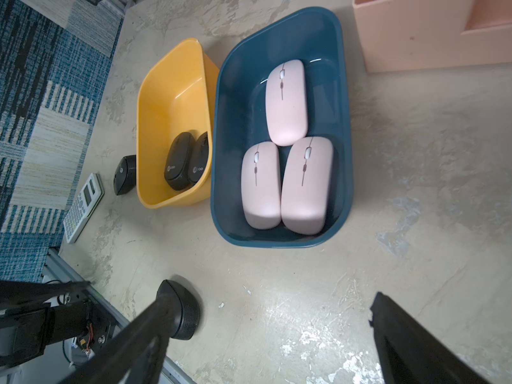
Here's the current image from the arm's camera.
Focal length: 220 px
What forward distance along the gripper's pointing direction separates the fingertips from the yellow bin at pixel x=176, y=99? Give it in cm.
40.1 centimetres in the pointing direction.
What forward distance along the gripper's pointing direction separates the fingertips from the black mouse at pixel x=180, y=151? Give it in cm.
29.6 centimetres in the pointing direction.
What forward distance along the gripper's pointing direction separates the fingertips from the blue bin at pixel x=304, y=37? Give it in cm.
25.2 centimetres in the pointing direction.
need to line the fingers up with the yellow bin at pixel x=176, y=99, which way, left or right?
Confirmed: left.
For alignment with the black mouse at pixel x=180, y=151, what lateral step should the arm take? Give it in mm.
Roughly 159 millimetres to the left for the black mouse at pixel x=180, y=151.
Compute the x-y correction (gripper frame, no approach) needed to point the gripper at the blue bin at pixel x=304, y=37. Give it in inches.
In the gripper's own frame, pointing the fingers straight at the blue bin at pixel x=304, y=37 calls for a shift of 1.5 inches to the right and 5.0 inches up.
